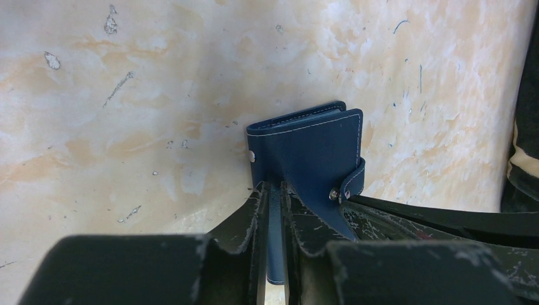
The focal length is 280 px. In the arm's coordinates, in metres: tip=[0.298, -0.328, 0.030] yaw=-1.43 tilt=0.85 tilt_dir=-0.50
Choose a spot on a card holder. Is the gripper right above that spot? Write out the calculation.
Card holder: at (304, 143)
Going straight down, the gripper lands at: (273, 188)
Gap right in the image ≈ 0.020 m
Gap up in the image ≈ 0.022 m
Image right, in the arm's axes = (cos(yaw), sin(yaw)) = (cos(-1.43), sin(-1.43)) = (0.140, -0.990)
Image up, in the arm's axes = (-sin(yaw), cos(yaw)) = (0.990, 0.140)
Move = gap right × image right + gap up × image up = 0.020 × (0.140, -0.990) + 0.022 × (0.990, 0.140) = (0.025, -0.017) m
Target = tip + move = (0.298, -0.328) + (0.025, -0.017) = (0.323, -0.345) m
Distance to move = √(0.025² + (-0.017)²) = 0.030 m
Lined up (within 0.02 m)? 0.030 ≥ 0.02, so no
